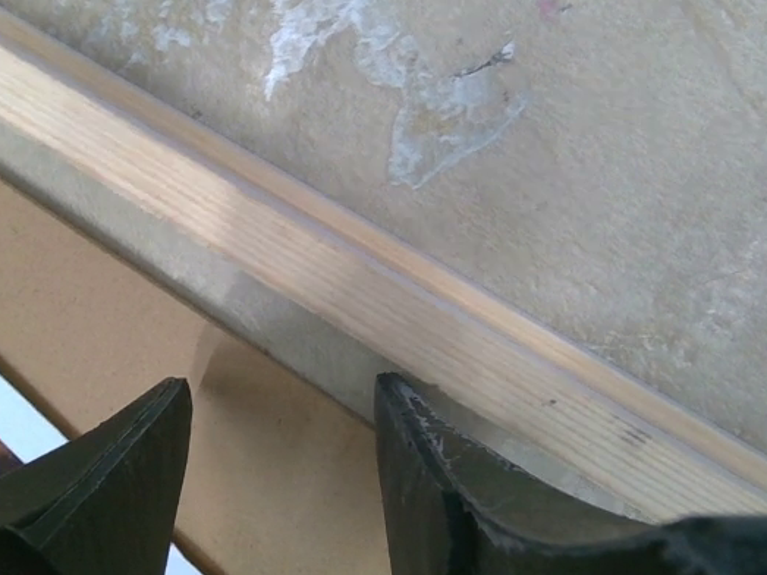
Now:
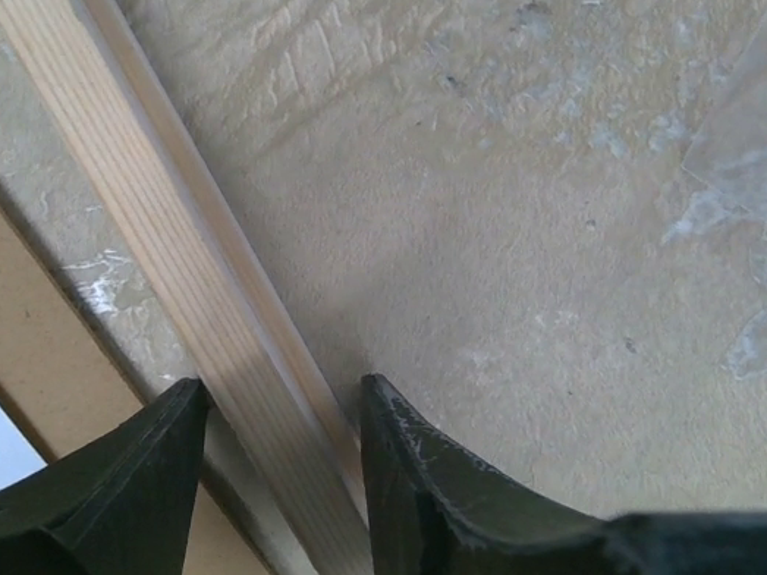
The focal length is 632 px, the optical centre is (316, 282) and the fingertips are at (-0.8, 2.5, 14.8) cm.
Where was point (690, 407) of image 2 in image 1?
[382, 239]
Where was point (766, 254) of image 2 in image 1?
[371, 55]
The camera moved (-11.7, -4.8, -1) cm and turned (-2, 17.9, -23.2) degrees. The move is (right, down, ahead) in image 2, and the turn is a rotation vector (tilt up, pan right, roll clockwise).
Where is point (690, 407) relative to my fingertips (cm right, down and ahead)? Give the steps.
Same point in image 1: (382, 239)
Lens distortion: small
Corrected for the turn = (382, 239) rotated by (2, -17.9, 23.2) degrees = (204, 206)
Parallax in x = 204 − 690 = -486 px
Pixels from centre = 204 − 316 = -112 px
Depth = (focal length × move right − pixels from centre × move ahead) ÷ parallax = (632 × (-11.7) − (-112) × (-1)) ÷ (-486) = (-7394.4 − 112) ÷ (-486) = -7506.4 ÷ (-486) = 15.4 cm
Right of the camera = (x − centre x) × depth ÷ focal length = (690 − 316) × 15.4 ÷ 632 = 9.1 cm
Down from the camera = (y − centre y) × depth ÷ focal length = (407 − 282) × 15.4 ÷ 632 = 3.0 cm
Offset = (right, down, depth) − fingertips = (9.1, 3.0, 15.4) − (-0.8, 2.5, 14.8) = (9.9, 0.5, 0.6) cm
Would the fingertips close on that exact spot? no
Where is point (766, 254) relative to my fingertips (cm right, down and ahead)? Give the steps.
Same point in image 1: (371, 55)
Lens distortion: small
Corrected for the turn = (371, 55) rotated by (2, -17.9, 23.2) degrees = (268, 31)
Parallax in x = 268 − 766 = -498 px
Pixels from centre = 268 − 316 = -48 px
Depth = (focal length × move right − pixels from centre × move ahead) ÷ parallax = (632 × (-11.7) − (-48) × (-1)) ÷ (-498) = (-7394.4 − 48) ÷ (-498) = -7442.4 ÷ (-498) = 14.9 cm
Right of the camera ≈ 10.8 cm
Down from the camera ≈ -0.7 cm
Offset = (right, down, depth) − fingertips = (10.8, -0.7, 14.9) − (-0.8, 2.5, 14.8) = (11.6, -3.2, 0.1) cm
Would the fingertips close on that exact spot? no
